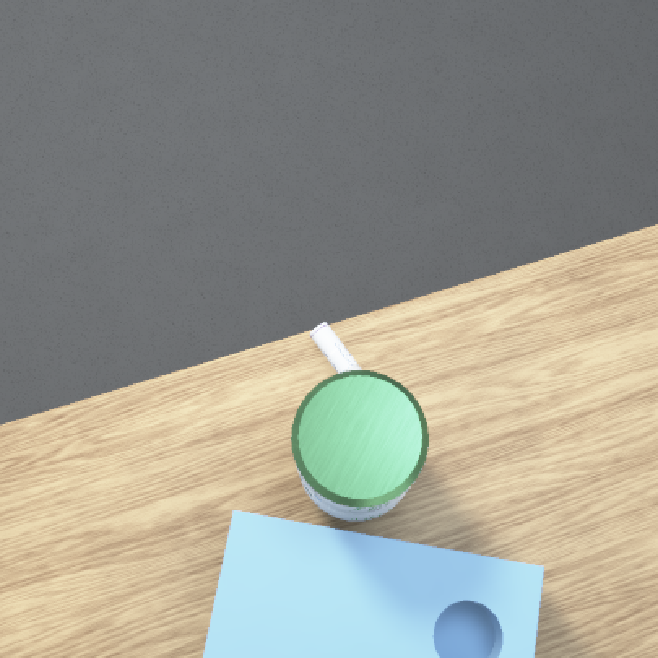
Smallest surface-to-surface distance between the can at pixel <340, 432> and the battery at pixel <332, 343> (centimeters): 0.7
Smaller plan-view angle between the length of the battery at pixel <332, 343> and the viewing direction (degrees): 35
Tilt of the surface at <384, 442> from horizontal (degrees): 0
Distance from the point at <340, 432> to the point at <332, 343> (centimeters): 12.1
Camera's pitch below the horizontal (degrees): 74
